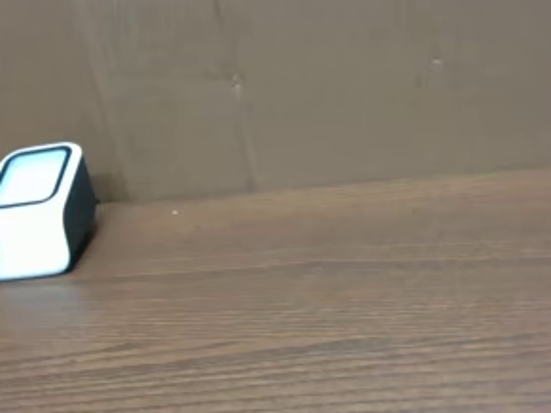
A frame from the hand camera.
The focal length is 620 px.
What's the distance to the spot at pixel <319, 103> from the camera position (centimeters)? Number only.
60.7
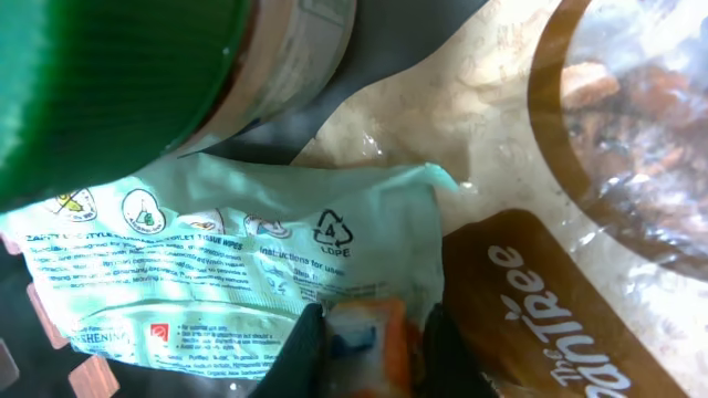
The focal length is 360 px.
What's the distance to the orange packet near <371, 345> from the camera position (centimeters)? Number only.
7.0
